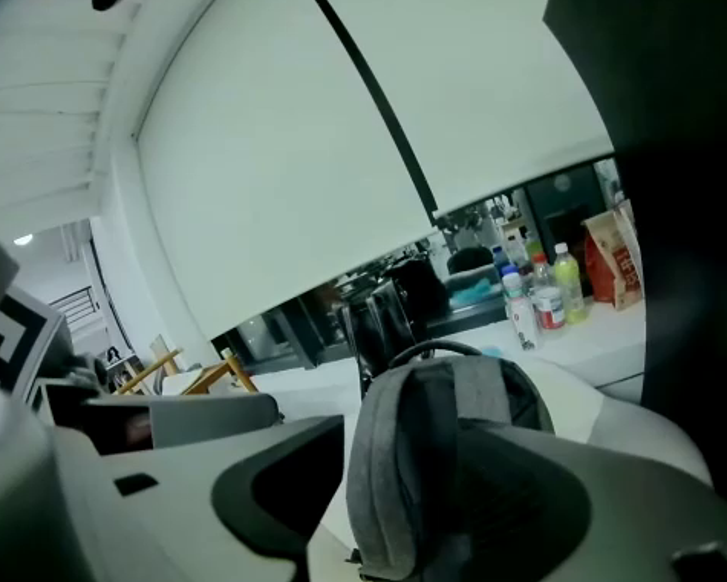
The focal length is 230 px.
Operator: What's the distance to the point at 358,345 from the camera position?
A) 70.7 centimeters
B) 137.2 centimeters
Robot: A
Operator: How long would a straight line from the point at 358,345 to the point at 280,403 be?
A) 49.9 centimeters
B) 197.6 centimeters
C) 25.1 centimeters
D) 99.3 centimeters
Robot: A
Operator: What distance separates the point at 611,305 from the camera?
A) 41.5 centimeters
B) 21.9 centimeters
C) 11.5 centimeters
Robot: A
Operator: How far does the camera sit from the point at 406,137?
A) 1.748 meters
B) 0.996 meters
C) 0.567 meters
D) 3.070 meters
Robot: C
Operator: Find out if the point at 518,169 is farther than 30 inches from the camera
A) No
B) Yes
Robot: A
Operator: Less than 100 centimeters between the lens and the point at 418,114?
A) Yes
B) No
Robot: A
